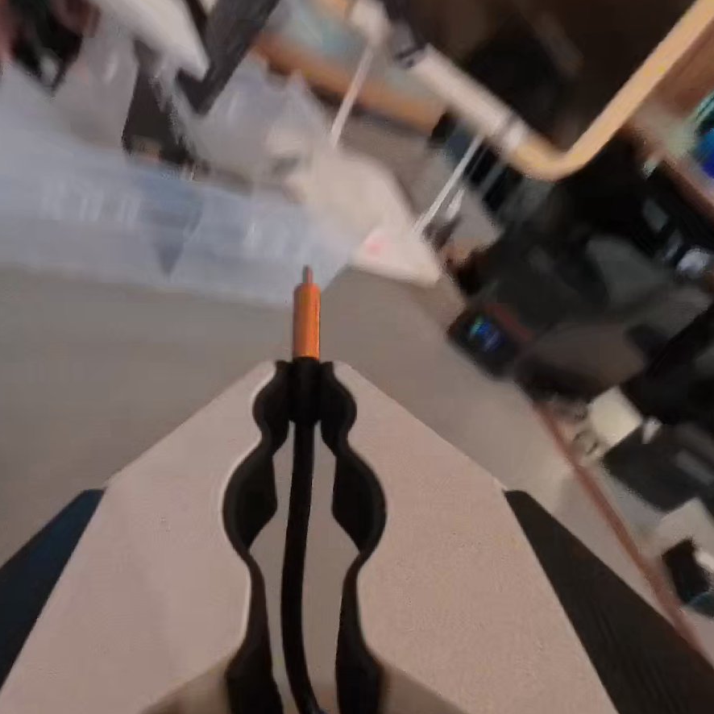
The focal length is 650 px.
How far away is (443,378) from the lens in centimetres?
61.0

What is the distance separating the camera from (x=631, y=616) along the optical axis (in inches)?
2.98

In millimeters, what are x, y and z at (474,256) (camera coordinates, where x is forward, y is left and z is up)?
(871, -147, 120)

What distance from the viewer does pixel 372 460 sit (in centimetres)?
10.1

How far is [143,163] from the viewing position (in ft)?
1.304

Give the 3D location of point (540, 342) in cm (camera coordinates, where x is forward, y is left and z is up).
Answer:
(67.6, -18.2, 0.7)

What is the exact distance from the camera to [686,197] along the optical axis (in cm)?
194.2

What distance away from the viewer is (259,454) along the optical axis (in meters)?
0.102

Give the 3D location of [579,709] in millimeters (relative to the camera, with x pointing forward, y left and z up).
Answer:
(64, -22, -36)

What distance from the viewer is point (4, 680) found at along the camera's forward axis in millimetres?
63

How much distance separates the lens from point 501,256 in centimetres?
84.9

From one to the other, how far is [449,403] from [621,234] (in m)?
2.305

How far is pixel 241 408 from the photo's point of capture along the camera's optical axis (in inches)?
4.45
